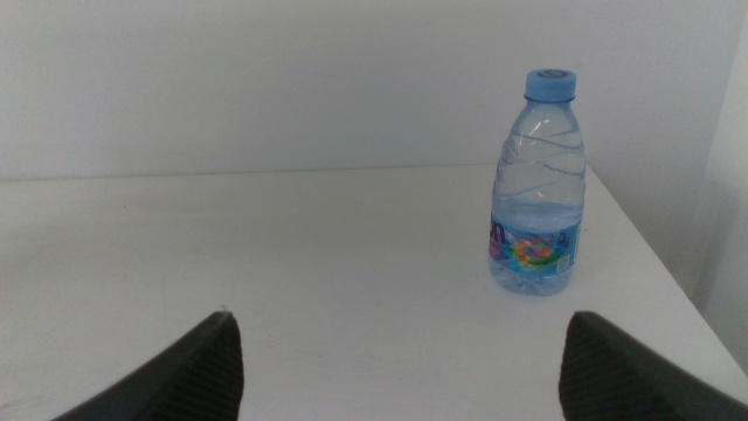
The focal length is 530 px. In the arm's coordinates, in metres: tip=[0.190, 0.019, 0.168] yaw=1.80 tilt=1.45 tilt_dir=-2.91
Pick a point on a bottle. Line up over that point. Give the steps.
Bottle: at (539, 183)
Spot straight below the gripper: below the picture
Gap right in the picture ~ 0.105 m
Gap up in the picture ~ 0.238 m
Picture right, in the arm's axes = (cos(yaw), sin(yaw)) = (cos(1.80), sin(1.80)) = (-0.227, 0.974)
Picture up, in the arm's axes = (-sin(yaw), cos(yaw)) = (-0.974, -0.227)
Move = gap right * picture right + gap up * picture up = 0.105 * (-0.227, 0.974) + 0.238 * (-0.974, -0.227) = (-0.256, 0.048) m
New position = tip + move = (0.190, 0.019) + (-0.256, 0.048) = (-0.066, 0.067) m
Length of the move = sqrt((-0.256)**2 + 0.048**2) = 0.260 m
Already lined up (within 0.02 m)? 0.260 >= 0.02, so no
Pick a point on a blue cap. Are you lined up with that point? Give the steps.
Blue cap: at (552, 82)
Spot straight below the gripper: below the picture
Gap right in the picture ~ 0.105 m
Gap up in the picture ~ 0.240 m
Picture right, in the arm's axes = (cos(yaw), sin(yaw)) = (cos(1.80), sin(1.80)) = (-0.227, 0.974)
Picture up, in the arm's axes = (-sin(yaw), cos(yaw)) = (-0.974, -0.227)
Move = gap right * picture right + gap up * picture up = 0.105 * (-0.227, 0.974) + 0.240 * (-0.974, -0.227) = (-0.258, 0.048) m
New position = tip + move = (0.190, 0.019) + (-0.258, 0.048) = (-0.068, 0.067) m
Length of the move = sqrt((-0.258)**2 + 0.048**2) = 0.262 m
Lined up (within 0.02 m)? 0.262 >= 0.02, so no
